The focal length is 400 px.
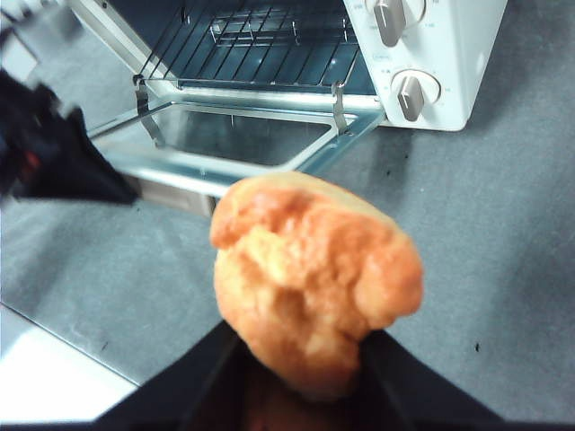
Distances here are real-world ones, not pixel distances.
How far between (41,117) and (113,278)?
0.720 ft

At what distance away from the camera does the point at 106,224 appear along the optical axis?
0.501 metres

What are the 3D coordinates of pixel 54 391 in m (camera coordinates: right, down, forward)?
(-0.247, 0.182, 0.417)

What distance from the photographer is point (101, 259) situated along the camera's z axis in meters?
0.477

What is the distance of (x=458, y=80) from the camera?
0.935 feet

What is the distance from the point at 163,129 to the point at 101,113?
151 millimetres

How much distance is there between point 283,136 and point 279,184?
14.23 inches

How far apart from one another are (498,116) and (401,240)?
1.045 feet

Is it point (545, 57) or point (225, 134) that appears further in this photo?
point (225, 134)

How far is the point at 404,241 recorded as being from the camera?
9.3cm

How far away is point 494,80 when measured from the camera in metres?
0.373

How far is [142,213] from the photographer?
48.4cm

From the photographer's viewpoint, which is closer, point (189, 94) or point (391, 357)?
point (391, 357)

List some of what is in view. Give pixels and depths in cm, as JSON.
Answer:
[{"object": "rack", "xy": [261, 48], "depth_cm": 49.5}, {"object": "bread", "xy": [314, 278], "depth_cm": 8.6}, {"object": "door", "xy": [225, 148], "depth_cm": 47.6}]

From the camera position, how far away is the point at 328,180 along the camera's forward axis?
1.308ft

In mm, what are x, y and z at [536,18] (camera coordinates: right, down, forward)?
(230, -186, 385)

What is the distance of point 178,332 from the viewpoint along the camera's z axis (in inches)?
15.30

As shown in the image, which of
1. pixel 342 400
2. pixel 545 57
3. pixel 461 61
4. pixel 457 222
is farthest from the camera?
pixel 545 57
